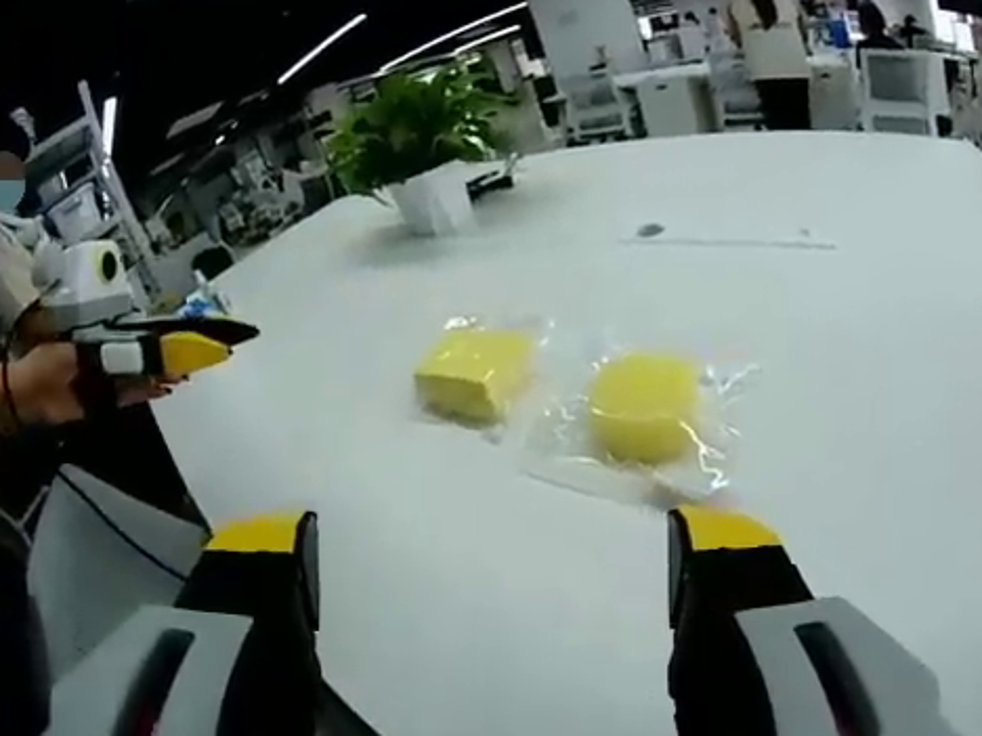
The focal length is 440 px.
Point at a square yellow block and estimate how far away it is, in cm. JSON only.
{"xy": [473, 370], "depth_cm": 36.8}
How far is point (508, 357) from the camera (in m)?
0.375
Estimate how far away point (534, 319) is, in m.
0.482
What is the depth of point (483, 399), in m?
0.360
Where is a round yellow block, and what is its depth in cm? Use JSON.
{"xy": [645, 407], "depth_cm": 27.3}
